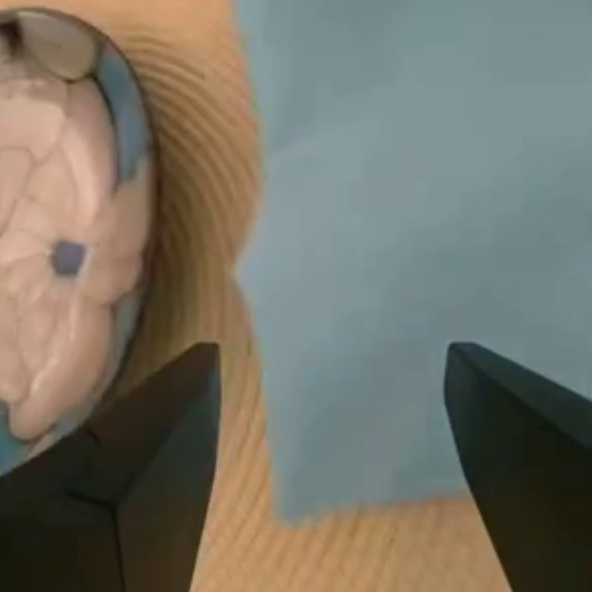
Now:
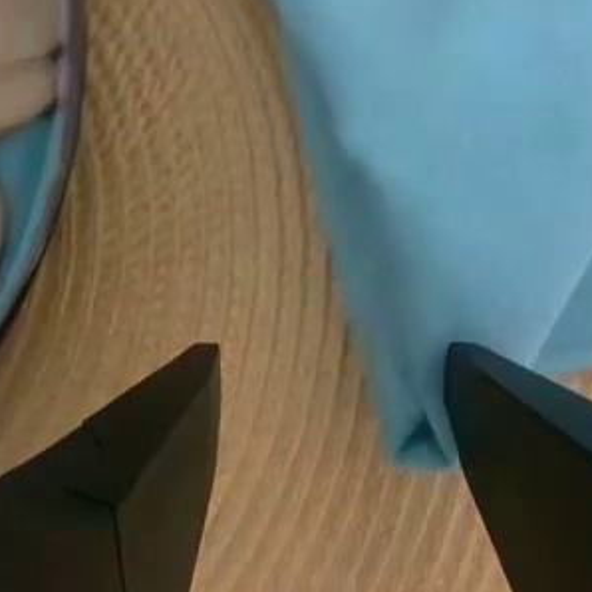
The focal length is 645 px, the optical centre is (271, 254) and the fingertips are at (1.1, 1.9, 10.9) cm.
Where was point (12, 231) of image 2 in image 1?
[116, 349]
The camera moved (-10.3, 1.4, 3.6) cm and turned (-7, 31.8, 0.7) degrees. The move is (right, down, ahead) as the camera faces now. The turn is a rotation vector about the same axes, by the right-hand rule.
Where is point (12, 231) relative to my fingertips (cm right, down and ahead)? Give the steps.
Same point in image 1: (116, 349)
Lens distortion: small
Without the rotation = (116, 349) rotated by (7, -31.8, -0.7) degrees = (-374, 293)
Disparity in x = -374 - 12 = -386 px
Pixels from centre = -374 - 271 = -645 px
Depth = (focal length * move right - pixels from centre * move ahead) / disparity = (645 * (-10.3) - (-645) * 3.6) / (-386) = (-6643.5 - (-2322)) / (-386) = -4321.5 / (-386) = 11.2 cm
Right of the camera = (x - centre x) * depth / focal length = (12 - 271) * 11.2 / 645 = -4.5 cm
Down from the camera = (y - centre y) * depth / focal length = (231 - 254) * 11.2 / 645 = -0.4 cm
From the fingertips = (right, down, depth) - fingertips = (-4.5, -0.4, 11.2) - (1.1, 1.9, 10.9) = (-5.6, -2.3, 0.3) cm
Between the fingers? no
